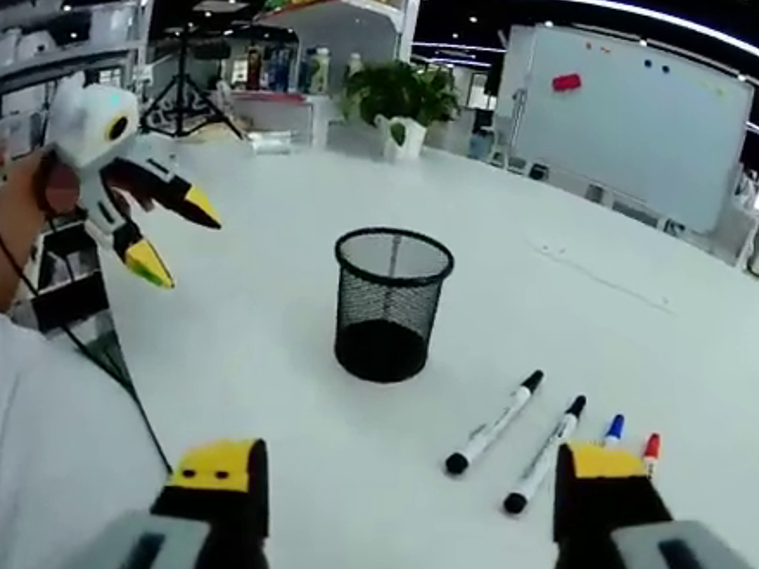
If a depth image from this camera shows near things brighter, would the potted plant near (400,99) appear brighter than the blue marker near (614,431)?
no
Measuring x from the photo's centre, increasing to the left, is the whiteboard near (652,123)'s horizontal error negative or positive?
negative
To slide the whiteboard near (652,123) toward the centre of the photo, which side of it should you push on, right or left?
right
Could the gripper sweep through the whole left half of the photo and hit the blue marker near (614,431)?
no
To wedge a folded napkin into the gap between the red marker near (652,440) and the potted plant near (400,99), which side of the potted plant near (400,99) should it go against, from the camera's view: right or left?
right
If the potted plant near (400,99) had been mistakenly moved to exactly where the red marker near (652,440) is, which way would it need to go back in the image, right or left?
left
